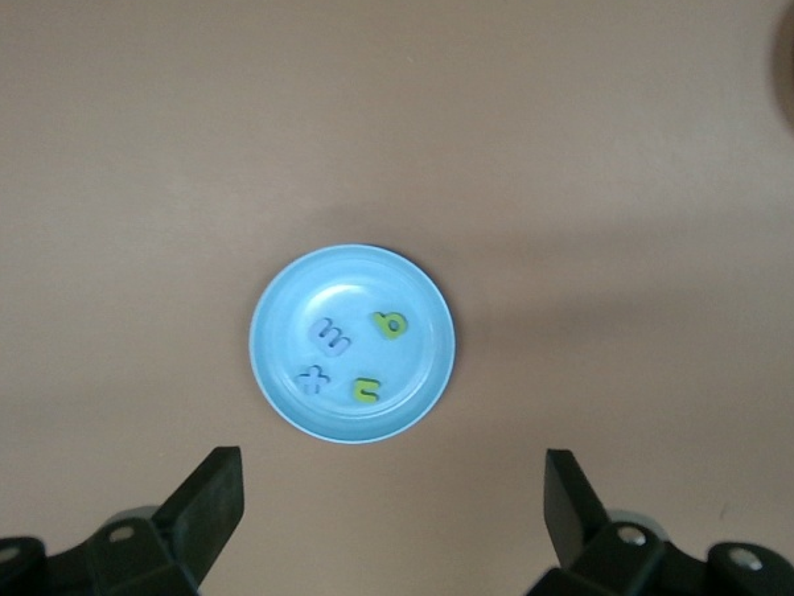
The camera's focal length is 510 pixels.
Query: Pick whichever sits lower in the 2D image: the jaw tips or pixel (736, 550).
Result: Pixel (736, 550)
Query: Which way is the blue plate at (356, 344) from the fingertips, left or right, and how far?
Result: Left 6 cm
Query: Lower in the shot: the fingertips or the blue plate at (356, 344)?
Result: The fingertips
